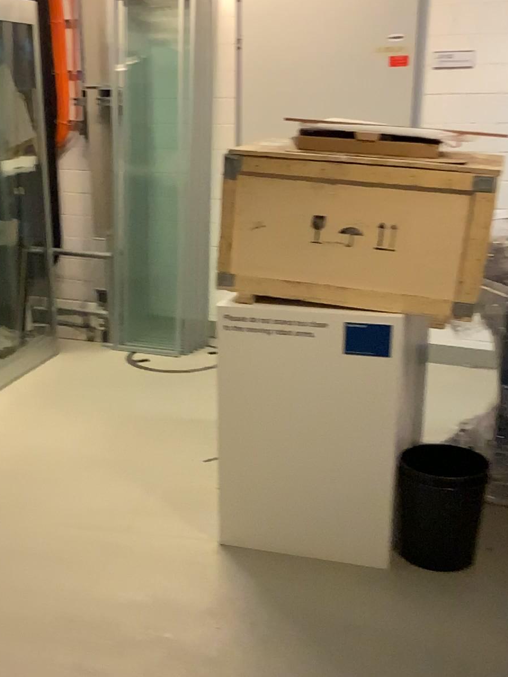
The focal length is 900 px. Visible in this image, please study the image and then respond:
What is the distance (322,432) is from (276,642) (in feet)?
2.31

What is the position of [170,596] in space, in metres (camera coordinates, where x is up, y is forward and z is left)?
(-0.82, 2.81, 0.26)

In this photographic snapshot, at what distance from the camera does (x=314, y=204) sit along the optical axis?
282 cm

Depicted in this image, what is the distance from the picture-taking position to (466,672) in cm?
245

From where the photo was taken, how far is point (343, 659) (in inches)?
98.5

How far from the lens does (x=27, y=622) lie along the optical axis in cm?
266

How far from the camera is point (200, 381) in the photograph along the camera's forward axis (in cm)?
495

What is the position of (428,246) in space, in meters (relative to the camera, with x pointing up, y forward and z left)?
(0.28, 2.75, -0.52)

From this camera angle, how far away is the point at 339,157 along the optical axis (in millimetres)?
2812

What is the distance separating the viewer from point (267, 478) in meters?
3.05

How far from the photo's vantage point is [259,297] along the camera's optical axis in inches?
115

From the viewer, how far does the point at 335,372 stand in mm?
2877

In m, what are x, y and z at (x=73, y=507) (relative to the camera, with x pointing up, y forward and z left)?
(-0.66, 3.42, 0.70)
